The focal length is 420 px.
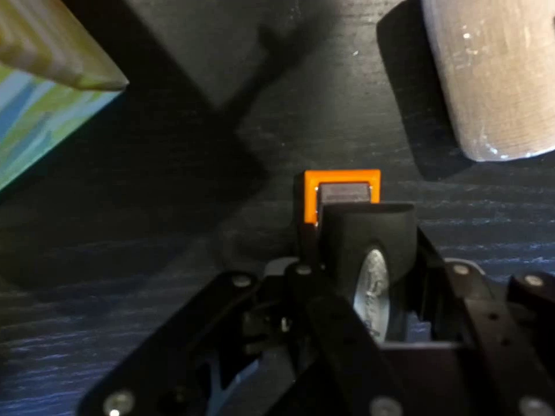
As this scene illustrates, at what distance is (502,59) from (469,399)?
12.7cm

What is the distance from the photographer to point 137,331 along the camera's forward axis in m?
0.210

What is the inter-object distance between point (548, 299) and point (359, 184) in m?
0.091

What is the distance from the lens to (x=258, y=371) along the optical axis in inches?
8.84

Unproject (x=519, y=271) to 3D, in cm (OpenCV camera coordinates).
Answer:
(13.3, 3.5, 23.2)

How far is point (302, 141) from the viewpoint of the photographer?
0.200 meters

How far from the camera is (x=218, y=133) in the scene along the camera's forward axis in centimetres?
19.4

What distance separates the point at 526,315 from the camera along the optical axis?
11.5 centimetres

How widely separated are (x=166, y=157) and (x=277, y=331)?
4.18 inches

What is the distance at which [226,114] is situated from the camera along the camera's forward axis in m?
0.193

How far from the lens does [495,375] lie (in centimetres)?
7.7

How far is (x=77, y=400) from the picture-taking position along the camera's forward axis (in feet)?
0.703

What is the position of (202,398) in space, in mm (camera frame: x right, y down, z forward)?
(-16, 41, 91)

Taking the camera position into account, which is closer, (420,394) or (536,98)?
(420,394)

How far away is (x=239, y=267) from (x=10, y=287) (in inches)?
4.16

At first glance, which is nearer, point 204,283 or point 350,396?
point 350,396

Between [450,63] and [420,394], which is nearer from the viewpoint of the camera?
[420,394]

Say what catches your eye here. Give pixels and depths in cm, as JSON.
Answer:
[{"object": "stapler", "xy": [365, 231], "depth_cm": 14.5}]
